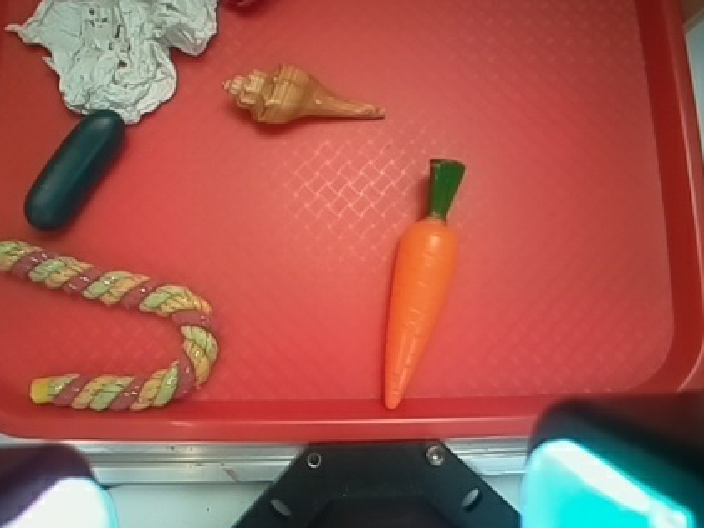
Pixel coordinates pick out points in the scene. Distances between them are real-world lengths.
* **the spot at 176,127 to the spot at 203,443 straight line:** 6.5 in
* **the spot at 581,246 to the spot at 525,69 straight line:** 4.0 in
* **the spot at 408,283 to the spot at 383,443 straight line:** 3.0 in
* **distance camera to the spot at 383,443:** 10.4 in
